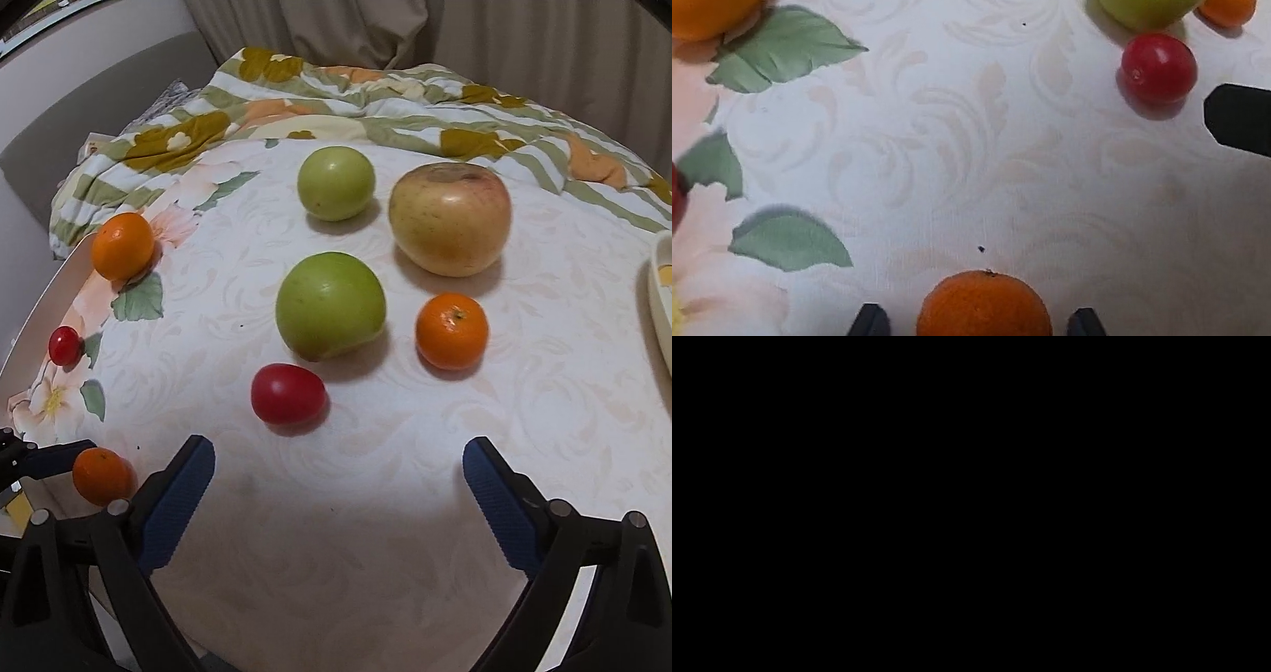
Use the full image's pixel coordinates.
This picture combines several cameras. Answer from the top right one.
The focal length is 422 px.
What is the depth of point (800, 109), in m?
0.145
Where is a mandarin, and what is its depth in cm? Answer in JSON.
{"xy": [984, 332], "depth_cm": 9.7}
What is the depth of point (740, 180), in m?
0.134
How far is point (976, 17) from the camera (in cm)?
16.8
